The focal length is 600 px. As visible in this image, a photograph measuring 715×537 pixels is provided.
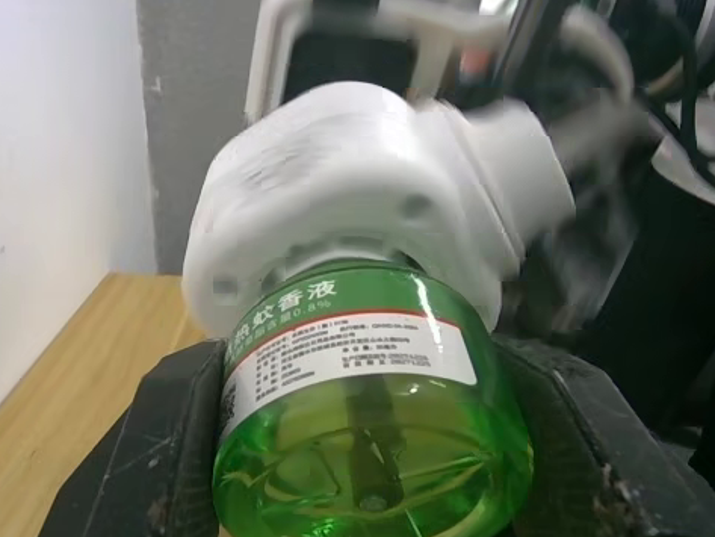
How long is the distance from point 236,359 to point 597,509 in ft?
0.153

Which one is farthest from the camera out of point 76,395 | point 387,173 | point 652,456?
point 76,395

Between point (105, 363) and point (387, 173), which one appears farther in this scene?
point (105, 363)

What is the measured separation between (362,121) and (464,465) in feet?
0.191

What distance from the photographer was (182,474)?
61 millimetres

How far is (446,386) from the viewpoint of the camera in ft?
0.229

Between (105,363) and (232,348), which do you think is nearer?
(232,348)

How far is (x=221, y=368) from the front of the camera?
83 mm

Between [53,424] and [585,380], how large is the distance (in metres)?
0.393

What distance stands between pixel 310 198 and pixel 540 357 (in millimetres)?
41

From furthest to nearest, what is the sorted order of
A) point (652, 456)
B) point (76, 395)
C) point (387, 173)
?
point (76, 395)
point (387, 173)
point (652, 456)

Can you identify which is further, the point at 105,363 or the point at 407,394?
the point at 105,363

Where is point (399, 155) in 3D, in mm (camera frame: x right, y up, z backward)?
(6, 18, -95)

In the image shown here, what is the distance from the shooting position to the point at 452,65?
17.6 cm

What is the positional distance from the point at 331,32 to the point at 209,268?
87 millimetres

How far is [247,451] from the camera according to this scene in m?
0.069

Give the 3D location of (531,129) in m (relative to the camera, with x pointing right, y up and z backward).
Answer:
(0.034, 0.027, -0.123)

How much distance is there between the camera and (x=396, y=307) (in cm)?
7.7

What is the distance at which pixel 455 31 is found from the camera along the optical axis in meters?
0.173

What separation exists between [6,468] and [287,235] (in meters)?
0.340

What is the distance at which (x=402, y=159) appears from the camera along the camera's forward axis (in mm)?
95

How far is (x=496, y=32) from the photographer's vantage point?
0.577ft

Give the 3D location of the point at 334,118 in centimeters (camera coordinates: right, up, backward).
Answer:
(-0.4, 2.6, -10.4)
